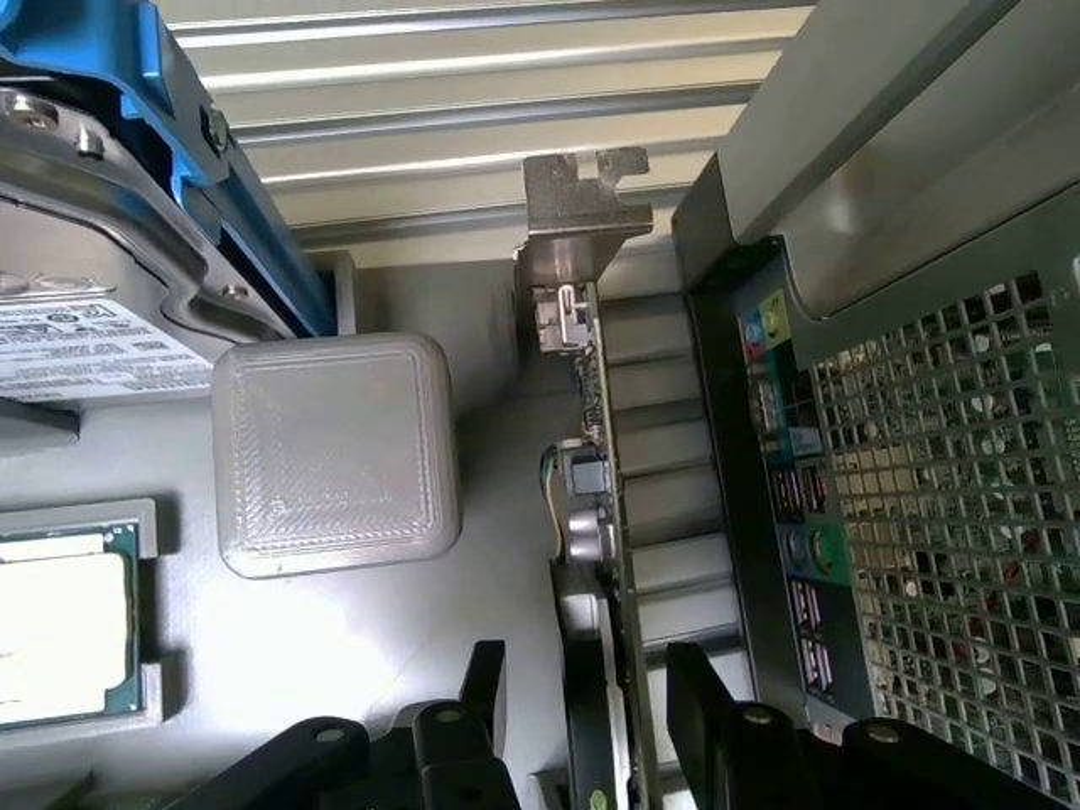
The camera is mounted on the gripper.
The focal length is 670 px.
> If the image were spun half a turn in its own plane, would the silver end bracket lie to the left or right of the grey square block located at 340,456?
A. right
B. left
B
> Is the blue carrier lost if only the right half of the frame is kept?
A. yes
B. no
A
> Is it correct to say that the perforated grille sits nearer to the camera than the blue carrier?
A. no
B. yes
A
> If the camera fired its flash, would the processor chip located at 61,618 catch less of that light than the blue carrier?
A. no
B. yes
B
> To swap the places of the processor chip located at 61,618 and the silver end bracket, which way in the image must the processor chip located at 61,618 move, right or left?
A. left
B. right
B
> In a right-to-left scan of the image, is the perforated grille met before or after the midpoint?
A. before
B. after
A
